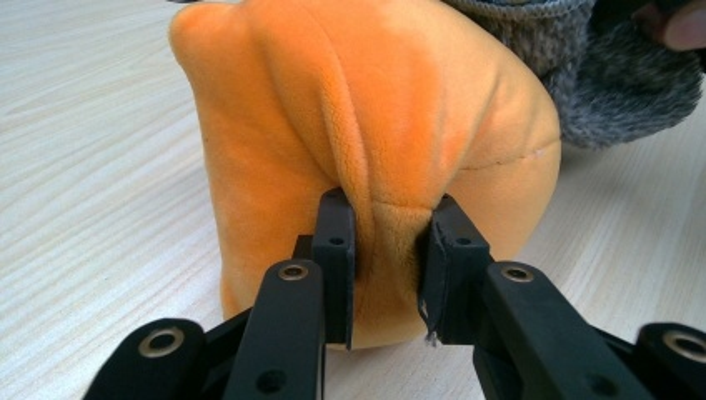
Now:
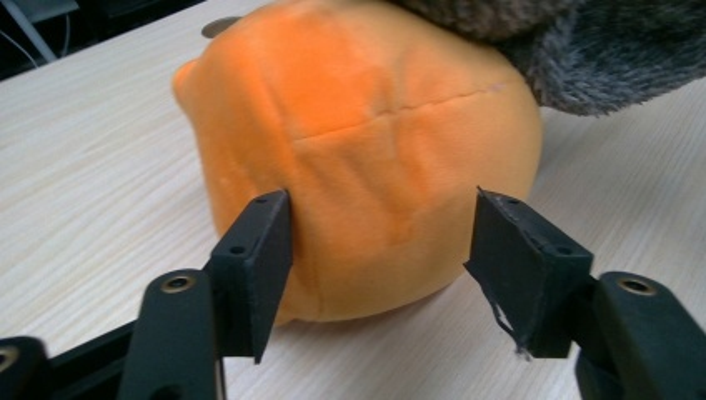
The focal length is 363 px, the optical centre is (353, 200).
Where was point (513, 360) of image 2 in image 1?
hidden
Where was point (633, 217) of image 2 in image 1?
[591, 230]
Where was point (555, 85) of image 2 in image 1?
moved
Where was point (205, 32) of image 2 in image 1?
out of view
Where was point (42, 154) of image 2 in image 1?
out of view
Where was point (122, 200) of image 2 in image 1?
[58, 176]
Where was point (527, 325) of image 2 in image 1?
on the gripper
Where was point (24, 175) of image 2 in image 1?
out of view
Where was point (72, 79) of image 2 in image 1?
out of view
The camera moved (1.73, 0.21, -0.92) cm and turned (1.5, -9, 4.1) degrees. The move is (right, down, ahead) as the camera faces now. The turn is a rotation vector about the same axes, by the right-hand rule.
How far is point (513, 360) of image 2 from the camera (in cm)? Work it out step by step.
In image 1: hidden, so can't triangulate
Depth ≈ 14.0 cm
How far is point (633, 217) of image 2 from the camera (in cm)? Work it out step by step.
In image 1: (591, 230)
Lens distortion: small
Corrected for the turn = (591, 230) rotated by (-1.5, 9, -4.1) degrees = (686, 223)
Parallax in x = 686 - 633 = 53 px
Pixels from centre = 686 - 353 = 333 px
Depth = (focal length × move right - pixels from centre × move ahead) / parallax = (363 × 1.73 - 333 × (-0.92)) / 53 = (627.99 - (-306.36)) / 53 = 934.35 / 53 = 17.6 cm
